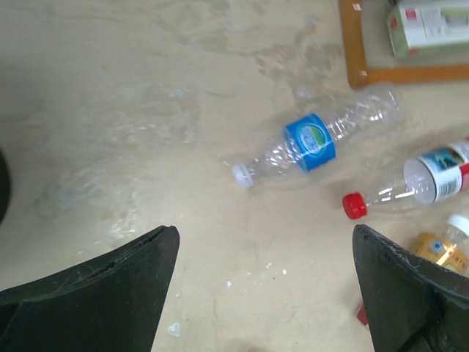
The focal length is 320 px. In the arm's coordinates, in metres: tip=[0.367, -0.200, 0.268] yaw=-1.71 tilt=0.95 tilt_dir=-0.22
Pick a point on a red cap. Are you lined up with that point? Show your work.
Red cap: at (354, 204)
Where the gripper would land if lowered straight down: (250, 217)
Offset right in the image ≈ 0.120 m
Offset up in the image ≈ 0.017 m
Image right, in the arm's axes = (cos(yaw), sin(yaw)) = (cos(-1.71), sin(-1.71)) = (-0.139, -0.990)
Image up, in the arm's axes = (-sin(yaw), cos(yaw)) = (0.990, -0.139)
Move = offset right · image right + offset up · image up = 0.120 · (-0.139, -0.990) + 0.017 · (0.990, -0.139) = (0.000, -0.121) m
Goal = tip + move = (0.367, -0.200) + (0.000, -0.121) = (0.367, -0.321) m
Length of the move = √(0.000² + (-0.121)²) = 0.121 m
Lined up (within 0.02 m)? 0.121 ≥ 0.02, so no
